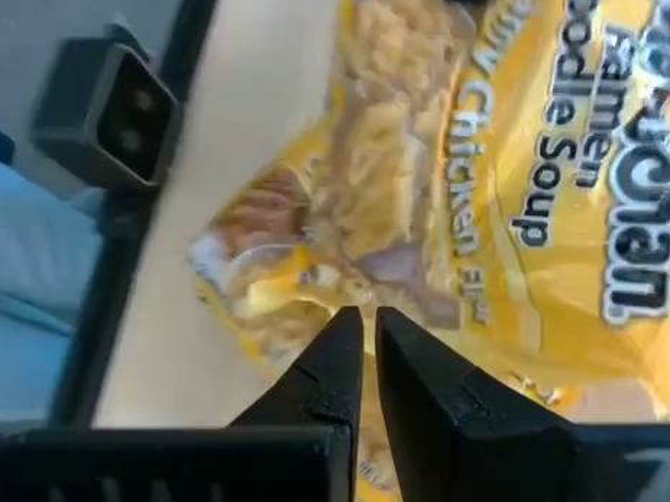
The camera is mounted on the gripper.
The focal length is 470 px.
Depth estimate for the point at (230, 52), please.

0.222 m

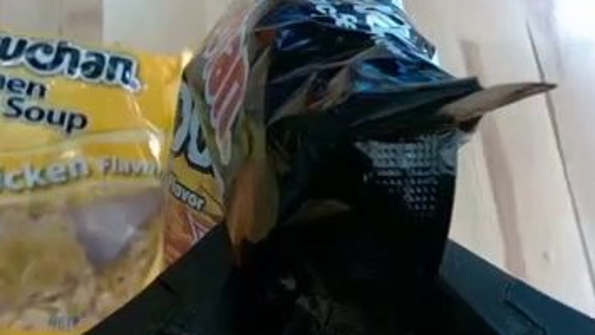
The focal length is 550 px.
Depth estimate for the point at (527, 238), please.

0.254 m

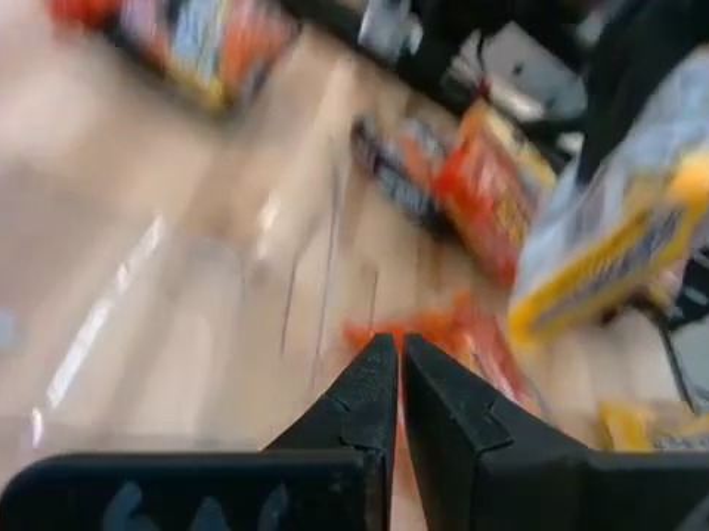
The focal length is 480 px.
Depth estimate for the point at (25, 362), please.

0.219 m

